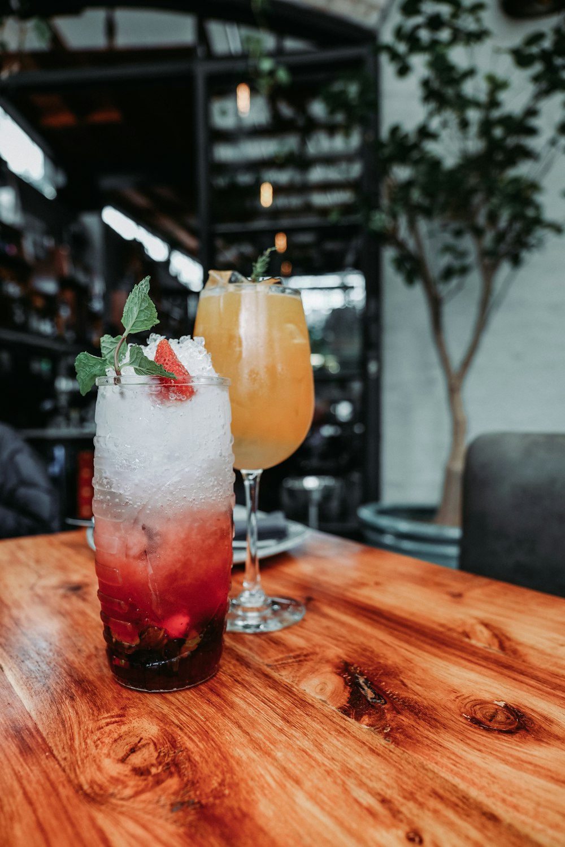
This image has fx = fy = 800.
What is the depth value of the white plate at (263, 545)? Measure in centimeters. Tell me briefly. The z-distance from the camera to the white plate at (263, 545) is 59.4 centimeters.
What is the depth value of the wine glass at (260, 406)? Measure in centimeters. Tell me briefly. The z-distance from the camera to the wine glass at (260, 406) is 49.9 centimeters.
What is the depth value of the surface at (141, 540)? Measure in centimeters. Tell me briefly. The z-distance from the camera to the surface at (141, 540) is 38.3 centimeters.
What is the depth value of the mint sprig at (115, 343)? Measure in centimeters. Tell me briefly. The z-distance from the camera to the mint sprig at (115, 343) is 38.9 centimeters.
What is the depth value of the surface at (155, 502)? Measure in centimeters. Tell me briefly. The z-distance from the camera to the surface at (155, 502) is 38.3 centimeters.
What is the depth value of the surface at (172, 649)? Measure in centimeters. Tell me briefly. The z-distance from the camera to the surface at (172, 649) is 38.4 centimeters.
